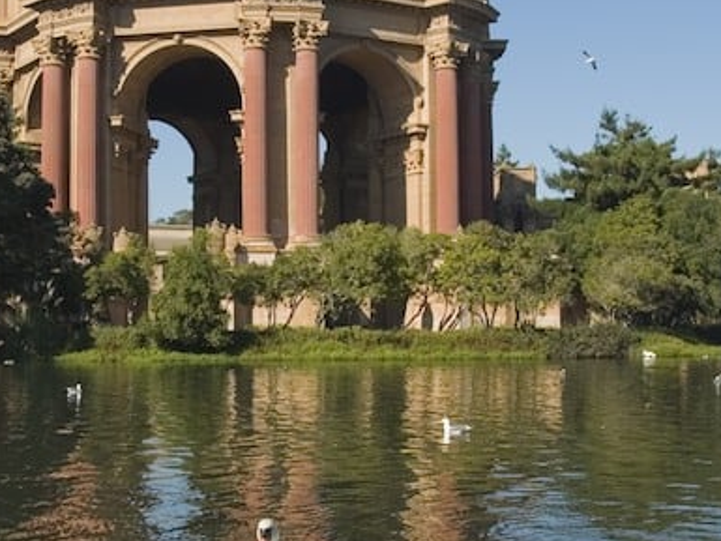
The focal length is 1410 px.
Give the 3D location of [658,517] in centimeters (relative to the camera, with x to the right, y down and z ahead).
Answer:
(286, 238, 1373)

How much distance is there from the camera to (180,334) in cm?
4557

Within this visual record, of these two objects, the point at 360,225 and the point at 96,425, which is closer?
the point at 96,425

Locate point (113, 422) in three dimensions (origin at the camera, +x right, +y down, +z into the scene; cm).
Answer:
(-415, 254, 2340)

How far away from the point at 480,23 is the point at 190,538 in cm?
5406

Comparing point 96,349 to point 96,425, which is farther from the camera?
point 96,349

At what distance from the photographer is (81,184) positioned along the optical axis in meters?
58.0

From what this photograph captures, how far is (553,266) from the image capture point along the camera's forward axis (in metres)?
52.0

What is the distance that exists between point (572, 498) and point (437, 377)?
2234 centimetres

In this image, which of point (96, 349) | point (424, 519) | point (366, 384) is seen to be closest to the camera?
point (424, 519)

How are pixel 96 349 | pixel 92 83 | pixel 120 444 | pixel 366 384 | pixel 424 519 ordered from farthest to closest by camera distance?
pixel 92 83 > pixel 96 349 > pixel 366 384 > pixel 120 444 > pixel 424 519

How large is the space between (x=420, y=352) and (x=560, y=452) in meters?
27.4

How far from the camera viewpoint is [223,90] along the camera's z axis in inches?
3058

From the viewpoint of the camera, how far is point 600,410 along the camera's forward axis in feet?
86.0

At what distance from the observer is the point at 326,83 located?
72.7 meters

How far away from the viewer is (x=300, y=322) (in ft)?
175

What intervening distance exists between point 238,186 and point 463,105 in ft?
63.9

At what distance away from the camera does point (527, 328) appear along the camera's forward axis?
50617 mm

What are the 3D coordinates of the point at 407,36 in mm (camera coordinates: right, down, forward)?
(2024, -10239, 61921)

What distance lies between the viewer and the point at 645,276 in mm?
53472

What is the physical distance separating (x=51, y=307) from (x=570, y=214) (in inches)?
1096

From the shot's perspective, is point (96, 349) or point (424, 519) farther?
point (96, 349)

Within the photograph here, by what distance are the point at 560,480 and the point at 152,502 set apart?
4846 mm
